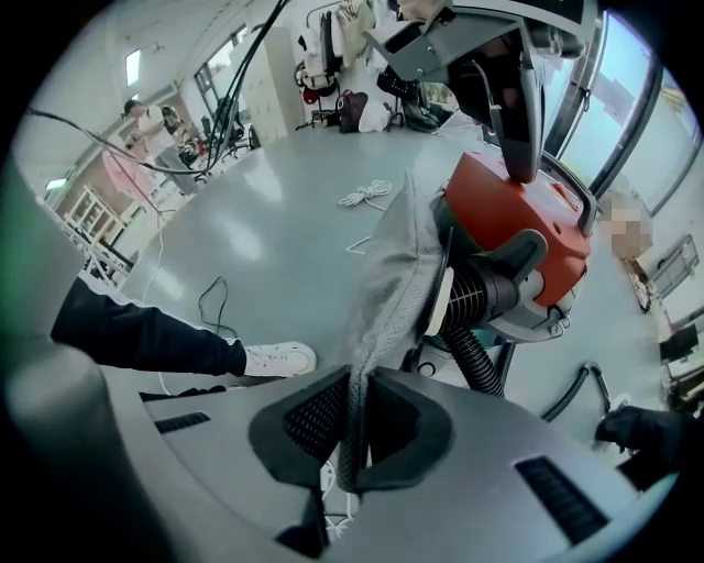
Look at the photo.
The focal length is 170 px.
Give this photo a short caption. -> Gripper holding a grey fabric bag indoors
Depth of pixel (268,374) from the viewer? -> 36.9 cm.
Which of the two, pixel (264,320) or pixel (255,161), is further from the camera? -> Pixel (255,161).
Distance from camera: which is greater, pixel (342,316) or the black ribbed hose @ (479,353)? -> Pixel (342,316).
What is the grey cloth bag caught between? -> The two black gripper jaws
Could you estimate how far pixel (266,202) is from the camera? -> 79.3 cm.
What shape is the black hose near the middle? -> It is a ribbed, curved tube.
